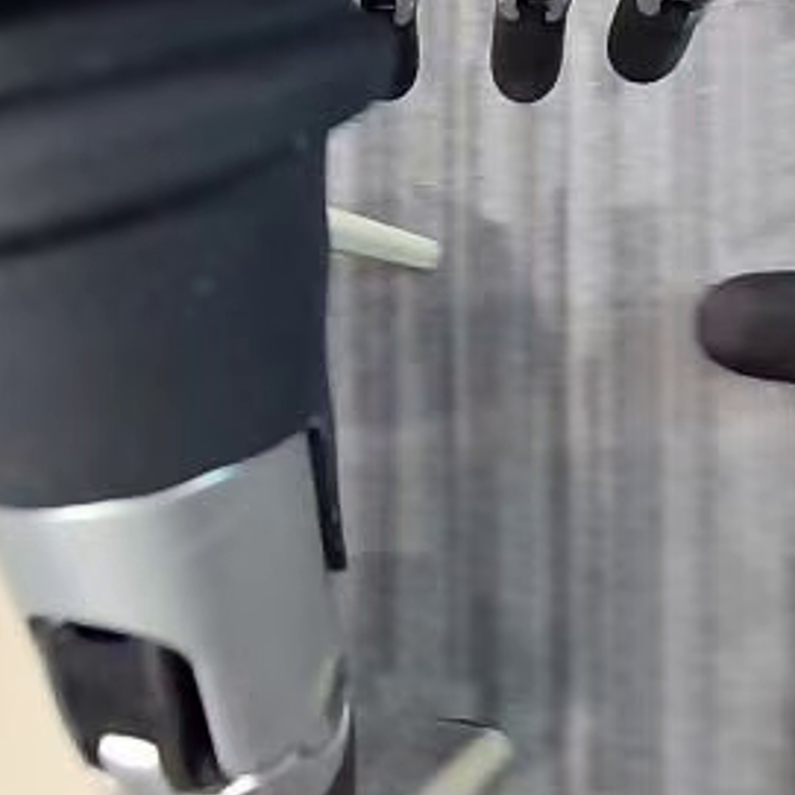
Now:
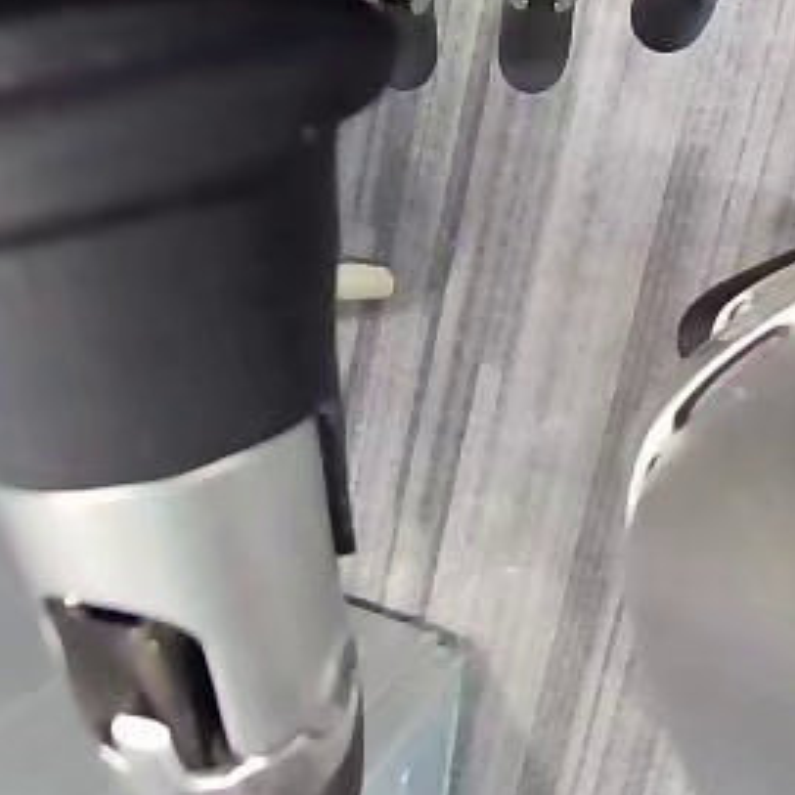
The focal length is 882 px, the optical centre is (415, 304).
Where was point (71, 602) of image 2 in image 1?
on the gripper
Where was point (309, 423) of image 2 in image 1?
on the gripper
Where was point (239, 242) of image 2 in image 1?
on the gripper
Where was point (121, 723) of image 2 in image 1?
on the gripper
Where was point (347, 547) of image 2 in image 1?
on the gripper
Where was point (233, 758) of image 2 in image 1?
on the gripper
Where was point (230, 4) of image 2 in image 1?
on the gripper
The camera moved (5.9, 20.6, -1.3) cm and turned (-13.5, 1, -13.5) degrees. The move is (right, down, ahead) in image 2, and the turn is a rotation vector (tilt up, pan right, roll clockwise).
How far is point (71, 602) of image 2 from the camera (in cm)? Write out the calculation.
Same point in image 1: it moves with the camera, so can't triangulate
Depth by eye ≈ 6.2 cm
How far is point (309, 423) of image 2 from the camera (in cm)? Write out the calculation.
Same point in image 1: it moves with the camera, so can't triangulate
Depth by eye ≈ 6.3 cm
